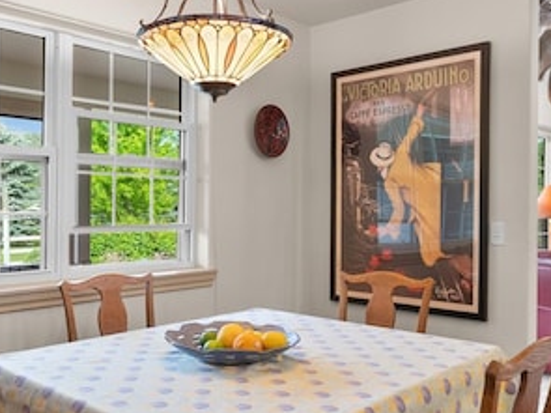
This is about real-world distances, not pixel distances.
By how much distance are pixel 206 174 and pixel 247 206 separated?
0.38m

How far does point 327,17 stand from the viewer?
4031mm

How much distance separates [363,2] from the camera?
3.76 metres

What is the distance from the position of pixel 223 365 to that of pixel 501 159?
2174 millimetres

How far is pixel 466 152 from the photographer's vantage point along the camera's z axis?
11.6ft

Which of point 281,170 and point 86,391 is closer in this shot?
point 86,391

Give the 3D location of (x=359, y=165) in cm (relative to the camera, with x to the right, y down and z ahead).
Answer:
(52, -26, 397)

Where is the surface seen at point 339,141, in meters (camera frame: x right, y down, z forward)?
(0.40, -0.42, 4.05)

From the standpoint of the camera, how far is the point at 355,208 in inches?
157

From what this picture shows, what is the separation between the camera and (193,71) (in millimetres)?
2022

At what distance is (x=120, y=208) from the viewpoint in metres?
3.21

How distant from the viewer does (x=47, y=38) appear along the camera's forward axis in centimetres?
286

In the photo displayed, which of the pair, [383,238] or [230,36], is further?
[383,238]

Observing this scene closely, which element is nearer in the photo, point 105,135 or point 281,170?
point 105,135

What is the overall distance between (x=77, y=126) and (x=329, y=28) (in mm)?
1906

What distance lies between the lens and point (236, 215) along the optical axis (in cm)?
371

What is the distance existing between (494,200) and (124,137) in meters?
2.00

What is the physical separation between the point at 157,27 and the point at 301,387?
1140mm

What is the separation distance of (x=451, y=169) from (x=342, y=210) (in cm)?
77

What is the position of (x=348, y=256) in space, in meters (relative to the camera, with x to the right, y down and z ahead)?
(0.46, 0.32, 4.03)

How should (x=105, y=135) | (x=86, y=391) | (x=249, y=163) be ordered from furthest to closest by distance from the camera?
(x=249, y=163), (x=105, y=135), (x=86, y=391)

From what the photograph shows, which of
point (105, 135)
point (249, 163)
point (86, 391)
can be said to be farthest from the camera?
point (249, 163)

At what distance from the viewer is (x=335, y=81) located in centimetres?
407
